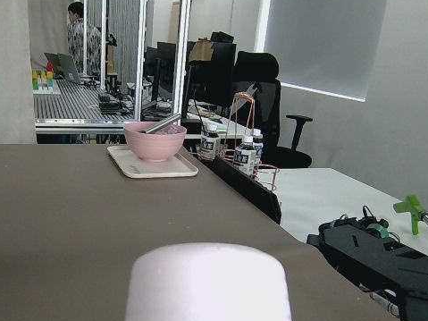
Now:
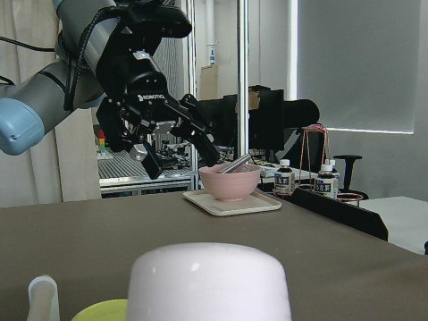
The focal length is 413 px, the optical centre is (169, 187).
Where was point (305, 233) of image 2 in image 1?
[206, 207]
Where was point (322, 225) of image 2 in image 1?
[226, 199]
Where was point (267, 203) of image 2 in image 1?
[186, 168]
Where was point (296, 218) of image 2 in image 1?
[206, 188]
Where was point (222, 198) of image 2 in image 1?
[144, 157]
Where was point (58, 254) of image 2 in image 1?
out of view
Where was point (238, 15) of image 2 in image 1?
out of view
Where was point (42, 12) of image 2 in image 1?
out of view
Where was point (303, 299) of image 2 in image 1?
hidden
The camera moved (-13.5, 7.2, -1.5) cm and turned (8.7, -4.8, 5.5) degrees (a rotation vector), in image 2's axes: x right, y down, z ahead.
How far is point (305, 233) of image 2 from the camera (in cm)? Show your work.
Match in image 1: (206, 207)
Lens distortion: small
With the camera's turn undone = (206, 207) rotated by (-8.7, 4.8, -5.5) degrees = (247, 266)
Shift in x = 247 − 305 = -58 px
Pixels from centre = 247 − 169 = 78 px
Depth = (focal length × move right − pixels from centre × move ahead) / shift = (413 × (-13.5) − 78 × (-1.5)) / (-58) = (-5575.5 − (-117)) / (-58) = -5458.5 / (-58) = 94.1 cm
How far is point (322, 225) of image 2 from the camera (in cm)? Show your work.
Match in image 1: (226, 199)
Lens distortion: small
With the camera's turn undone = (226, 199) rotated by (-8.7, 4.8, -5.5) degrees = (267, 256)
Shift in x = 267 − 322 = -55 px
Pixels from centre = 267 − 169 = 98 px
Depth = (focal length × move right − pixels from centre × move ahead) / shift = (413 × (-13.5) − 98 × (-1.5)) / (-55) = (-5575.5 − (-147)) / (-55) = -5428.5 / (-55) = 98.7 cm
